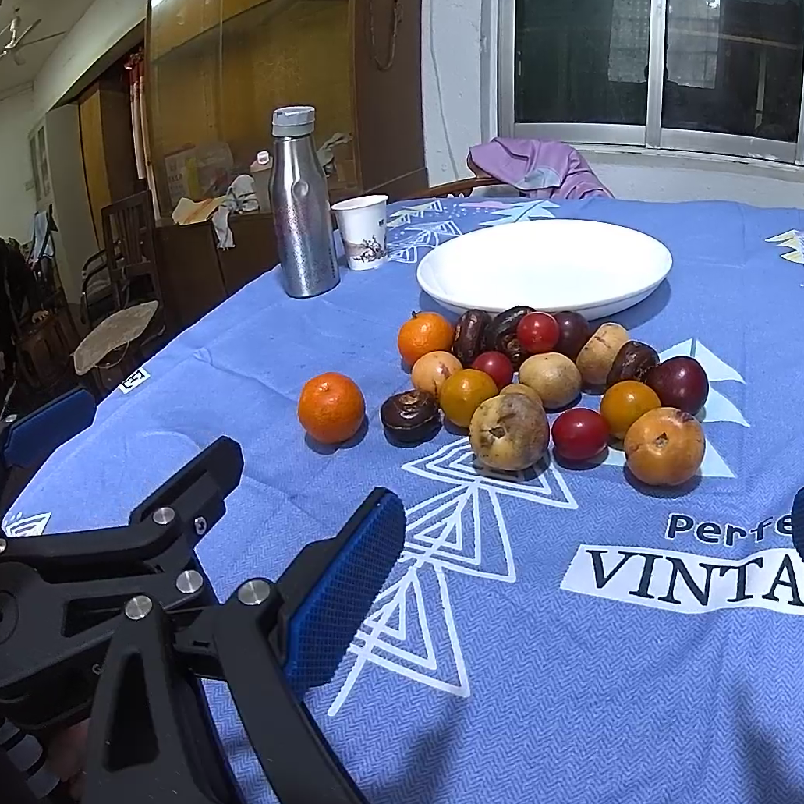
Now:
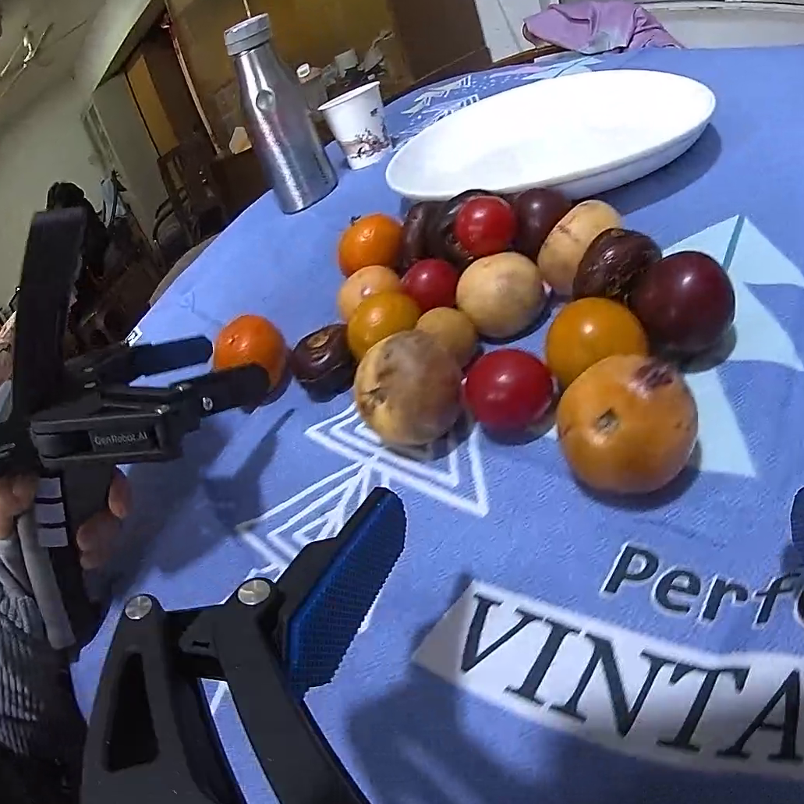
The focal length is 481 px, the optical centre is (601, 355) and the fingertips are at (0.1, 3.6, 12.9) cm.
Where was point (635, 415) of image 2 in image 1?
[678, 436]
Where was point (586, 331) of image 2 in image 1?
[630, 398]
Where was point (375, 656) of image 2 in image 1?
[532, 591]
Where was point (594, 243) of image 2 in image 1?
[622, 349]
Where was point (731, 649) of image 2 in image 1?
[748, 554]
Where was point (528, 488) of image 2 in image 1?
[601, 491]
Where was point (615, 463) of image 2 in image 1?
[666, 465]
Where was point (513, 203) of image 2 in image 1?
[556, 319]
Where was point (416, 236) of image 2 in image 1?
[474, 334]
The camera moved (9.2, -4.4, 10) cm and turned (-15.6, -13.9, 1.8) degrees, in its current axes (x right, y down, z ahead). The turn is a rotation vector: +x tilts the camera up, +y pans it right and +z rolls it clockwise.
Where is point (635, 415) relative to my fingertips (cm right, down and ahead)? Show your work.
In image 1: (678, 436)
Lens distortion: small
With the camera's turn undone = (678, 436) rotated by (15.6, 13.9, -1.8) degrees = (805, 300)
Parallax in x = 805 - 635 = 170 px
Pixels from centre = 805 - 601 = 204 px
Depth = (focal length * move right - pixels from centre * move ahead) / parallax = (481 * 9.2 - 204 * 10) / 170 = (4425.2 - 2040) / 170 = 2385.2 / 170 = 14.0 cm
Right of the camera = (x - centre x) * depth / focal length = (635 - 601) * 14.0 / 481 = 1.0 cm
Down from the camera = (y - centre y) * depth / focal length = (415 - 355) * 14.0 / 481 = 1.7 cm
Offset = (right, down, depth) - fingertips = (1.0, 1.7, 14.0) - (0.1, 3.6, 12.9) = (0.9, -1.9, 1.1) cm
Between the fingers? no
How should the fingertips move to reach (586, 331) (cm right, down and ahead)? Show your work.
In image 1: (630, 398)
Lens distortion: small
With the camera's turn undone = (630, 398) rotated by (15.6, 13.9, -1.8) degrees = (753, 261)
Parallax in x = 753 - 586 = 167 px
Pixels from centre = 753 - 601 = 152 px
Depth = (focal length * move right - pixels from centre * move ahead) / parallax = (481 * 9.2 - 152 * 10) / 167 = (4425.2 - 1520) / 167 = 2905.2 / 167 = 17.4 cm
Right of the camera = (x - centre x) * depth / focal length = (586 - 601) * 17.4 / 481 = -0.5 cm
Down from the camera = (y - centre y) * depth / focal length = (331 - 355) * 17.4 / 481 = -0.9 cm
Offset = (right, down, depth) - fingertips = (-0.5, -0.9, 17.4) - (0.1, 3.6, 12.9) = (-0.6, -4.5, 4.5) cm
Between the fingers? no
